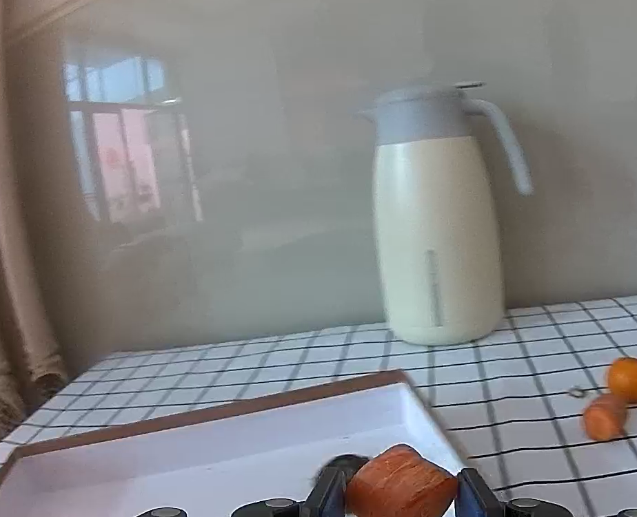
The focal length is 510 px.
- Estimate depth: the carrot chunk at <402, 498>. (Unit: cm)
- about 12.6cm
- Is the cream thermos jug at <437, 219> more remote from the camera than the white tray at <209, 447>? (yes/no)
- yes
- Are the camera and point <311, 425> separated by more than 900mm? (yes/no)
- no
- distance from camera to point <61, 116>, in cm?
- about 70.7cm
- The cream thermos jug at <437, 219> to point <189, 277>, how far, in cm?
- about 36.3cm
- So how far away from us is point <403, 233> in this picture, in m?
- about 0.521m
